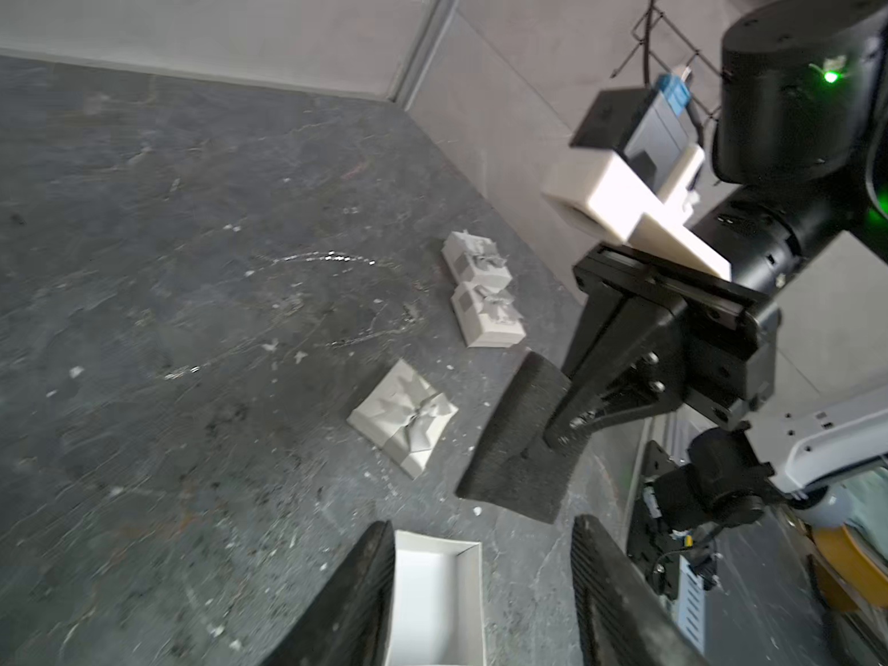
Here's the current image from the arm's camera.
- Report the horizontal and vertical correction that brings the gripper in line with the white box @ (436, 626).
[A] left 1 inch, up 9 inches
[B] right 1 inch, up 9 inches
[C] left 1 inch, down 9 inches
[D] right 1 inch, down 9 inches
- [C]
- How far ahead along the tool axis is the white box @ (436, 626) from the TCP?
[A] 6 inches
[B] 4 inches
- [B]
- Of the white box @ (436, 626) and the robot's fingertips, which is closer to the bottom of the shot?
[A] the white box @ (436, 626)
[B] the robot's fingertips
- [A]
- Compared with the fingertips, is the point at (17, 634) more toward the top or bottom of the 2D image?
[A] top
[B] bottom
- [B]
